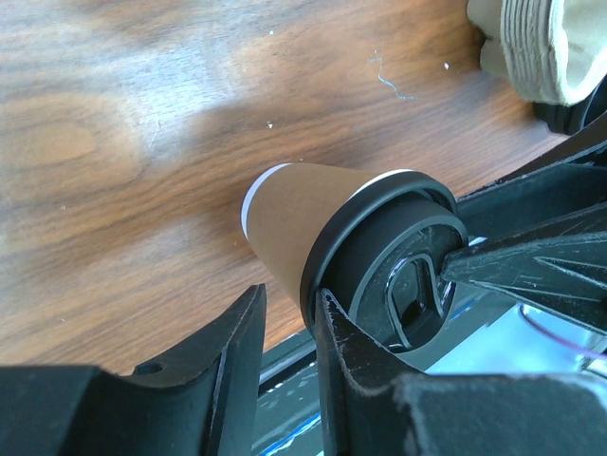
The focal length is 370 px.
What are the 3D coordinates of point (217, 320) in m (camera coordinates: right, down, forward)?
(-0.026, 0.025, 0.103)

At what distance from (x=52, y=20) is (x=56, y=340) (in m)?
0.145

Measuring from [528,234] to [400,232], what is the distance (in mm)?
56

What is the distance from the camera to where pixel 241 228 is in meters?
0.222

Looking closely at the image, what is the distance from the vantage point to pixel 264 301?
143 mm

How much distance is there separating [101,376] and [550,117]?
41.4 cm

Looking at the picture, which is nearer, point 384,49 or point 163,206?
point 163,206

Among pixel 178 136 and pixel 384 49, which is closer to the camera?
pixel 178 136

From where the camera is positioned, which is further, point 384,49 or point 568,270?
point 384,49

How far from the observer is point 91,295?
0.186m

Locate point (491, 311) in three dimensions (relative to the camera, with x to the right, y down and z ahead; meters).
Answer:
(0.227, 0.100, 0.458)

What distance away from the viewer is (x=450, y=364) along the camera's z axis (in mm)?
446

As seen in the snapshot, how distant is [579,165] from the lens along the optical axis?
15.6cm

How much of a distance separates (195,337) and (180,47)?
5.50 inches

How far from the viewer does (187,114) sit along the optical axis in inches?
7.16

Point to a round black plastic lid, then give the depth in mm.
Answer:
(398, 256), 146 mm

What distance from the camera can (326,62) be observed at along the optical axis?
0.215 metres

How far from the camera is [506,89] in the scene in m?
0.325
